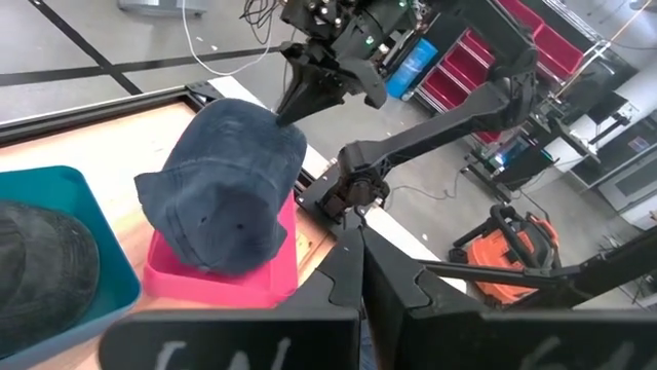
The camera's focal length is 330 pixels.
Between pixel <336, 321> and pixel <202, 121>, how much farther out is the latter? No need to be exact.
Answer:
35 cm
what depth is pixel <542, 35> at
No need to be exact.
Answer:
377 cm
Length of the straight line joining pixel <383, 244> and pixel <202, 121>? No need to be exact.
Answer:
35 cm
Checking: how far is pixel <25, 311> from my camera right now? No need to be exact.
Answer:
28 cm
